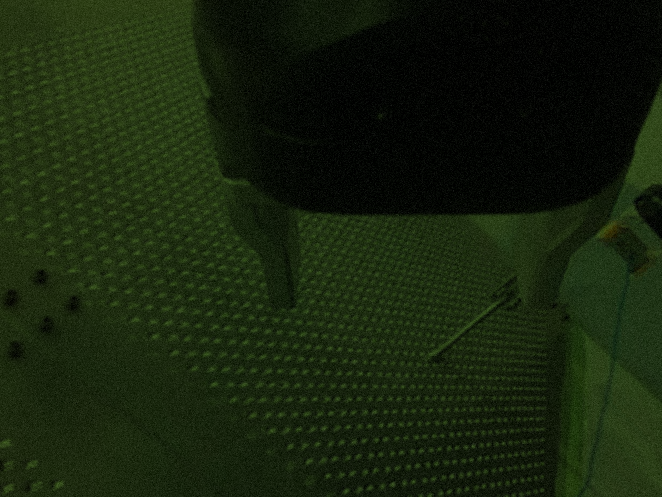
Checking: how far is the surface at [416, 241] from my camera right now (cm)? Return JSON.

{"answer_cm": 91.9}

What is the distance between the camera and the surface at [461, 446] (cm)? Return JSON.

{"answer_cm": 66.4}

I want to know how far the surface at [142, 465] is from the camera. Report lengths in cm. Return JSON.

{"answer_cm": 43.8}

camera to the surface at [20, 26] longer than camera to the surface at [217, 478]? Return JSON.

{"answer": true}

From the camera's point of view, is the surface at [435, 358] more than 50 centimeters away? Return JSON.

{"answer": true}

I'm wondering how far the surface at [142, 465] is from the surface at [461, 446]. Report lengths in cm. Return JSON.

{"answer_cm": 35.1}

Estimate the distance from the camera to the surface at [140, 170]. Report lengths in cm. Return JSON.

{"answer_cm": 64.7}

